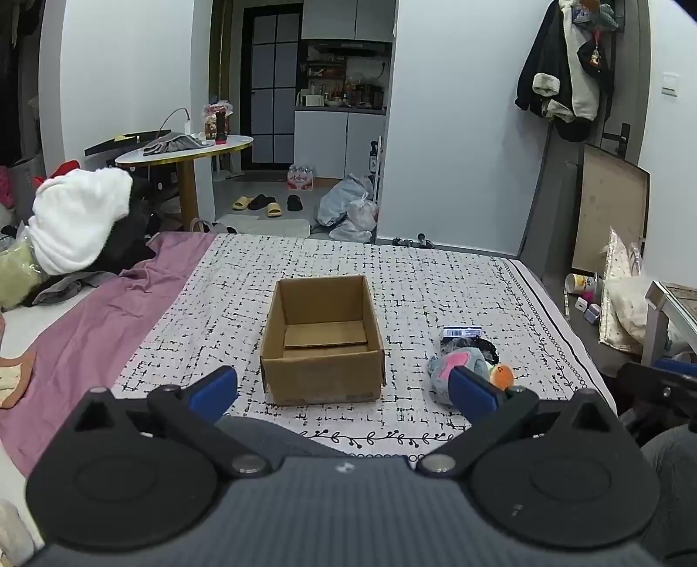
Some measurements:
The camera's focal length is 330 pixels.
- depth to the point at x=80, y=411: 6 centimetres
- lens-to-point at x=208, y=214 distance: 201 centimetres
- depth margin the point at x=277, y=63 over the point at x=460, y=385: 259 centimetres
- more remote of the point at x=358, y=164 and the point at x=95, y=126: the point at x=358, y=164
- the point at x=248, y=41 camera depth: 256 centimetres
